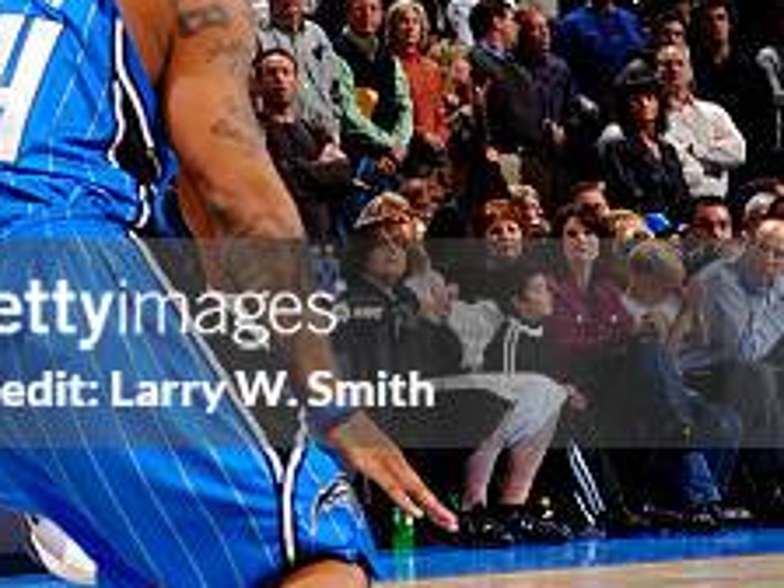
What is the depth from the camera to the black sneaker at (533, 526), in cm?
1525.0
